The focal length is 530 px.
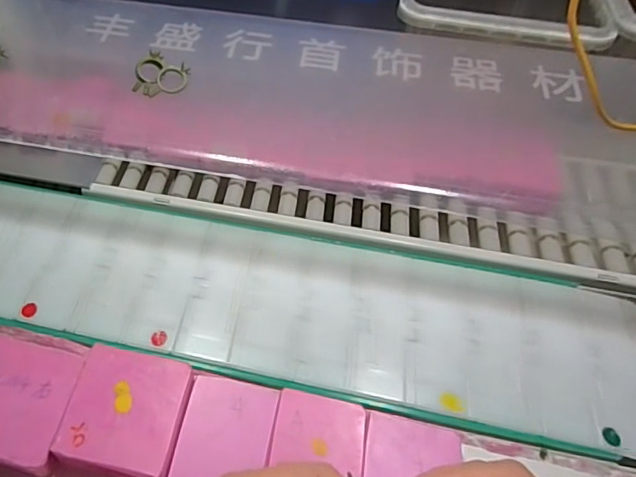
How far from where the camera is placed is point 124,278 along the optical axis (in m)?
0.379

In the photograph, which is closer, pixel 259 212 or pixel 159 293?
pixel 159 293

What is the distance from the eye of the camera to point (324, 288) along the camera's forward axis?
396 millimetres

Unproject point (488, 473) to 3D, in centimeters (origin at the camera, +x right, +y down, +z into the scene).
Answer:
(6.4, 9.0, 23.3)

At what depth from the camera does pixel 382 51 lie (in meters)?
0.416

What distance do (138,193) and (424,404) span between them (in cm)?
26.9

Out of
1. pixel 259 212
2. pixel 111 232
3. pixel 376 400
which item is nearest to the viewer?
pixel 376 400

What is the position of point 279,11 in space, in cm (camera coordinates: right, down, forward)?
(-4.7, -27.4, 61.6)

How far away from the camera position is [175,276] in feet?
1.271

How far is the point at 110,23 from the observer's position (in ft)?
1.313

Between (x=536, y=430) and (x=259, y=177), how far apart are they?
22.9 cm

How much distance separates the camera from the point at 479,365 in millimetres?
381

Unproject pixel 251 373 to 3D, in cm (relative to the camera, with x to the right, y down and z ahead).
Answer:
(-4.6, 8.7, 35.2)

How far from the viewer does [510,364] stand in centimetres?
38.3

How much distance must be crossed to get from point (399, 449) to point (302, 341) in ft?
0.277

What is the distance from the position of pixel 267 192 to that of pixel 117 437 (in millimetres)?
230

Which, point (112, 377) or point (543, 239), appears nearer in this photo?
point (112, 377)

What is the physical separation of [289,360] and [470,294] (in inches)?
5.49

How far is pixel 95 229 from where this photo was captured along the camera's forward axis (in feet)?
1.299

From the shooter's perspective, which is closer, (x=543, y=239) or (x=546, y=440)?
(x=546, y=440)

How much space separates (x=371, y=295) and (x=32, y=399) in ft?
0.771

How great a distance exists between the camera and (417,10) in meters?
0.426

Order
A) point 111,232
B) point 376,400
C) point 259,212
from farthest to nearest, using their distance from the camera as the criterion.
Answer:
point 259,212
point 111,232
point 376,400
